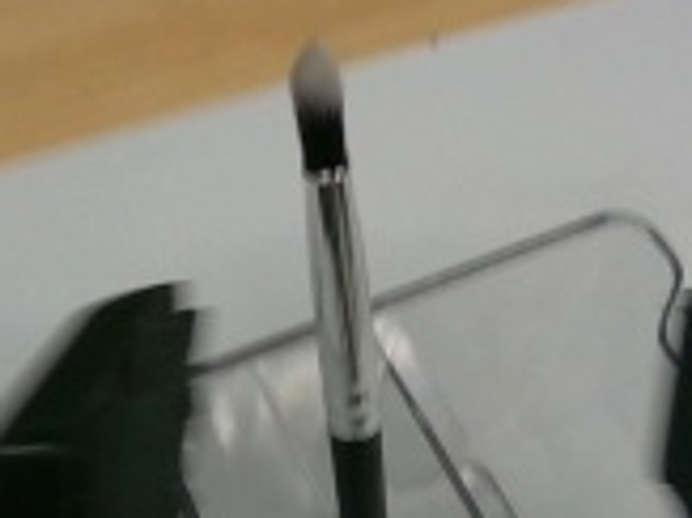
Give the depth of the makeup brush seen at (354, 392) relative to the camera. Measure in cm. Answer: It's 11.4 cm away.
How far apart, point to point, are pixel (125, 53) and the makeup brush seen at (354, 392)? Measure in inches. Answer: Straight line: 9.6 in.
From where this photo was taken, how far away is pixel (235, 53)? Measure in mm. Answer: The depth is 333 mm.
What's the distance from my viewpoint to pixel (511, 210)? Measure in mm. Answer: Looks like 279 mm.
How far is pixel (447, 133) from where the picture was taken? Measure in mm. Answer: It's about 293 mm away.
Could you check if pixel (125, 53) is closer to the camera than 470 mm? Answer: yes
